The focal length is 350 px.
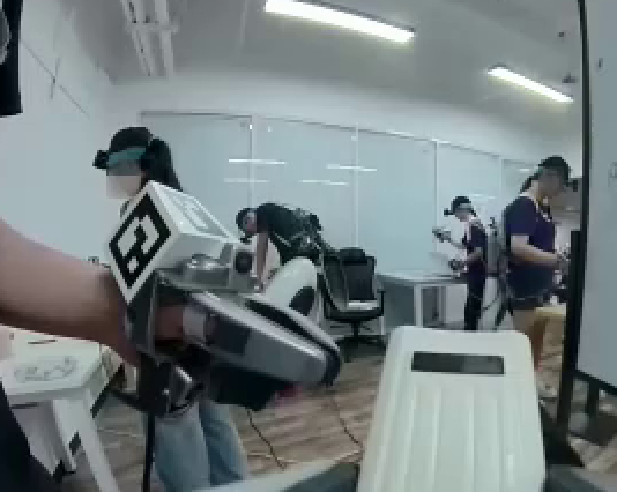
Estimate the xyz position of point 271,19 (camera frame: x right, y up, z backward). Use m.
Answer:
(-0.555, 2.513, -3.870)

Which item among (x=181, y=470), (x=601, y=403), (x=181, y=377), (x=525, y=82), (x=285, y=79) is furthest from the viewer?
(x=285, y=79)

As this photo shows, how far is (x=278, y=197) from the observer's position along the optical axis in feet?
14.207

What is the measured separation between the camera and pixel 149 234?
0.887 ft

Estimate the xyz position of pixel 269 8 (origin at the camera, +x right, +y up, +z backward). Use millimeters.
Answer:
(-462, 2047, -2973)

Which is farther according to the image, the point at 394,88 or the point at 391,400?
the point at 394,88

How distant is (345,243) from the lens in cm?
446.2

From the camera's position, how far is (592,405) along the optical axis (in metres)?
1.624

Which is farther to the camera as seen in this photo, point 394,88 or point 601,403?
point 394,88

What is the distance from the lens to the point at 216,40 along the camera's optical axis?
156.87 inches

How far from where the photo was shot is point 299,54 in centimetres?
425.0

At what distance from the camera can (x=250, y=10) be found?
3.550 m

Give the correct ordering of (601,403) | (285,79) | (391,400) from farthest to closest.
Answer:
(285,79) → (601,403) → (391,400)

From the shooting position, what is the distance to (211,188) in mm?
4192

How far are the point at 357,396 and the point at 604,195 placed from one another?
257.5 centimetres

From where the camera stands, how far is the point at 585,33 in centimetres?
59.5

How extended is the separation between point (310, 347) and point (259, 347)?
34mm

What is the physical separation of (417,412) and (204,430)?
1.794 meters

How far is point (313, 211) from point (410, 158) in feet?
4.836

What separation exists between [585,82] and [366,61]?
13.943ft

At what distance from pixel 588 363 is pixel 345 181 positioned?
4.019 m

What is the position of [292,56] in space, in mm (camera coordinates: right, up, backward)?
(-302, 2266, -4240)

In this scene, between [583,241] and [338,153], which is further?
[338,153]
